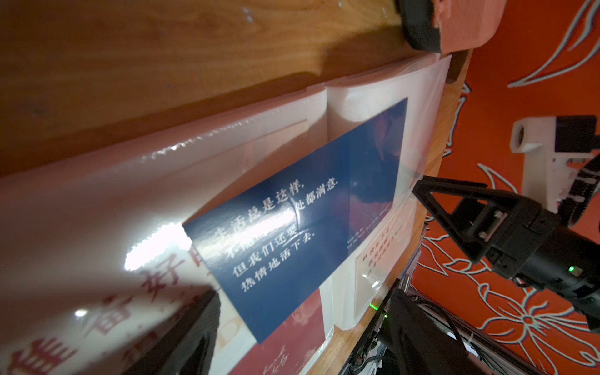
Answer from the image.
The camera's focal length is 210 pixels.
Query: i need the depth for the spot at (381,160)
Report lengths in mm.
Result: 154 millimetres
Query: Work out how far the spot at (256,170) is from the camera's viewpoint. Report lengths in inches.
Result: 3.5 inches
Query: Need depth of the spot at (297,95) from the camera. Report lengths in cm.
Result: 9.8 centimetres
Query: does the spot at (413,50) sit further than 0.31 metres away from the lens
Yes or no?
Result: No
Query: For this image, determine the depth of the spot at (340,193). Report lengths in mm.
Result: 131 millimetres
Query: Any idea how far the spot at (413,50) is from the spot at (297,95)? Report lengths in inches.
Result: 5.7 inches
